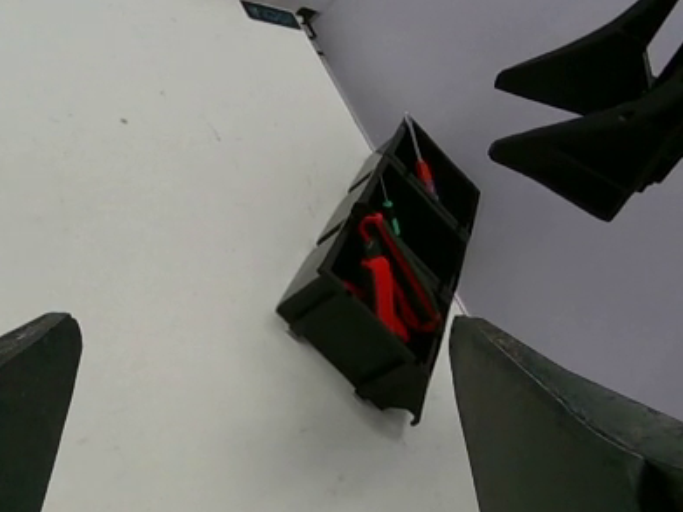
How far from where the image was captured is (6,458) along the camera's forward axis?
0.359 feet

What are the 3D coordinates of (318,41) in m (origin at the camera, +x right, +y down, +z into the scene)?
(-0.036, -0.327, 1.044)

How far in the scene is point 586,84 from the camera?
0.470 metres

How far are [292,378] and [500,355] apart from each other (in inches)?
19.98

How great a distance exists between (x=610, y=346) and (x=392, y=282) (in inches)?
13.78

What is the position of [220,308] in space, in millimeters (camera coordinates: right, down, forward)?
(-106, 46, 595)

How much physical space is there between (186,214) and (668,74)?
0.397m

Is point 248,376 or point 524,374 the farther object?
point 248,376

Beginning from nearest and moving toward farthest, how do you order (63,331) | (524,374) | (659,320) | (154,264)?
(524,374) → (63,331) → (154,264) → (659,320)

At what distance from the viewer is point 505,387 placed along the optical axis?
11.6 centimetres

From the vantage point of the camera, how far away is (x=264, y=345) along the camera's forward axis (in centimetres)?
61.0

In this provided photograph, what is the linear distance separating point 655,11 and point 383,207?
1.187ft

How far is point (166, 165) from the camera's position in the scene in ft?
2.093

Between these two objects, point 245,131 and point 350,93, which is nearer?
point 245,131

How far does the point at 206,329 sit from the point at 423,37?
0.563 metres

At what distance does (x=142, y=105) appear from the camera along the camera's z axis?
0.655 m

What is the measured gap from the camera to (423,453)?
68.8 centimetres

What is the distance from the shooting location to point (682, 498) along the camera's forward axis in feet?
0.212

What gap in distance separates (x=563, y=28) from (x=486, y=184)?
0.208 meters

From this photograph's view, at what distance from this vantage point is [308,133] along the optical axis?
84.2 cm

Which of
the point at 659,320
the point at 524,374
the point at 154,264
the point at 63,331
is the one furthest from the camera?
the point at 659,320

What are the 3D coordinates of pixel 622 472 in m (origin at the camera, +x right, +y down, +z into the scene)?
(0.030, 0.023, 0.076)

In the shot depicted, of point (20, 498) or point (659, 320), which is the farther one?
point (659, 320)
